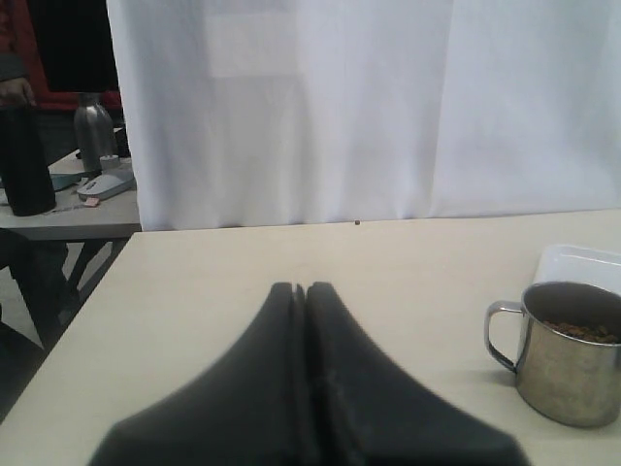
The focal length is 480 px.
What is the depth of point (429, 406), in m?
0.066
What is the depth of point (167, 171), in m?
0.646
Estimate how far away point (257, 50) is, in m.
0.582
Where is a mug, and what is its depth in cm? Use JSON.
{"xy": [568, 376], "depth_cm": 33.4}
